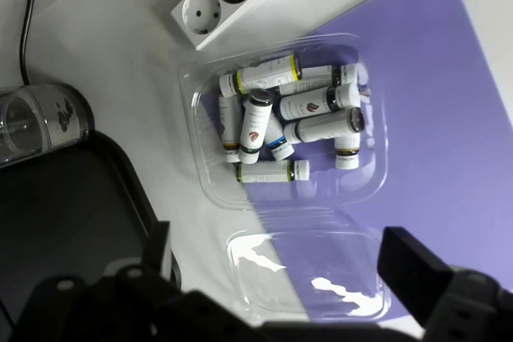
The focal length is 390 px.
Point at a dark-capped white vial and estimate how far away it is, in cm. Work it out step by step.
Location: (333, 125)
Endpoints: (285, 136), (364, 118)
Apparent span = sqrt((364 - 285)^2 + (136 - 118)^2) = 81 px
Real span ≈ 7.8 cm
Depth = focal length * real span / apparent span = 390 * 7.8 / 81 = 37.6 cm
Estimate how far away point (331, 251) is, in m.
0.453
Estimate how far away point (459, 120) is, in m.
0.371
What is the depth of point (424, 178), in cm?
39.6
